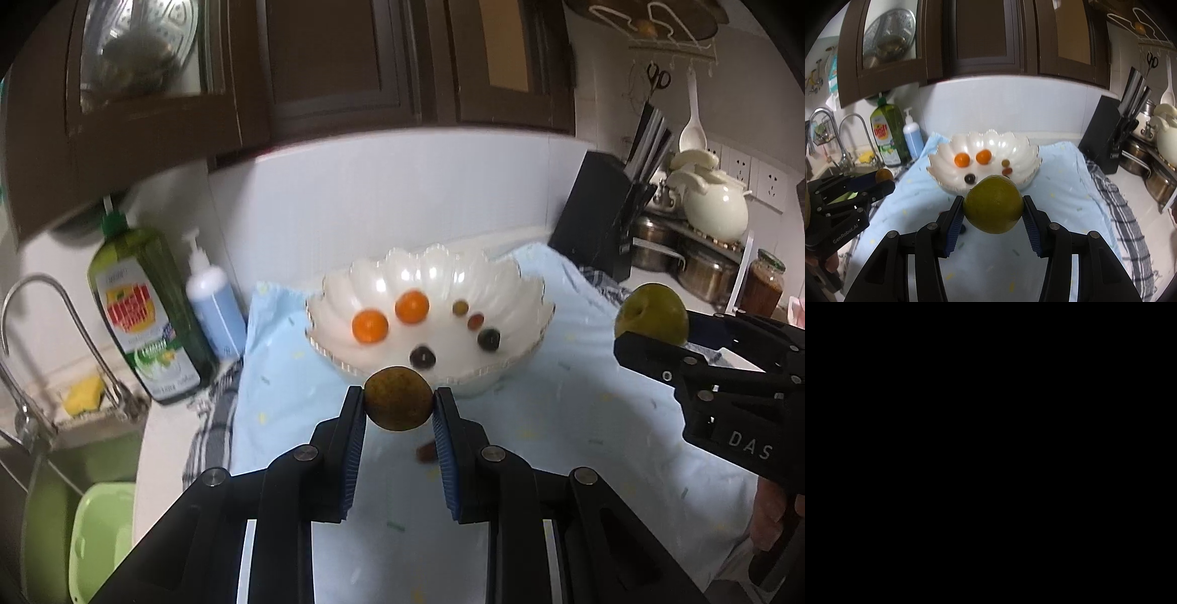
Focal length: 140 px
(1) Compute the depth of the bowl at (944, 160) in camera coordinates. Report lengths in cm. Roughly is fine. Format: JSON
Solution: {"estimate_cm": 40}
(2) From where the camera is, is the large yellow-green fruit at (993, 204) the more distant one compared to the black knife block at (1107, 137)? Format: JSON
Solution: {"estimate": false}
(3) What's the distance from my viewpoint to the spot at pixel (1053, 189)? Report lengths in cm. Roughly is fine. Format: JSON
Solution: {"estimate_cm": 32}
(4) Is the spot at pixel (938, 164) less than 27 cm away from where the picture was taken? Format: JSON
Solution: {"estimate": false}
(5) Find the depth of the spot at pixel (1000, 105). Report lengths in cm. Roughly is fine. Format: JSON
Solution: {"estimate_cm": 44}
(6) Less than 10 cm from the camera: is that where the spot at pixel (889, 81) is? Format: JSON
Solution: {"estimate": false}
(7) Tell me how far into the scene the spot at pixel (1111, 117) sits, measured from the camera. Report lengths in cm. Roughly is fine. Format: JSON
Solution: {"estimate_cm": 28}
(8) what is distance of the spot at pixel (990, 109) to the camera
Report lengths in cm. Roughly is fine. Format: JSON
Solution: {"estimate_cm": 45}
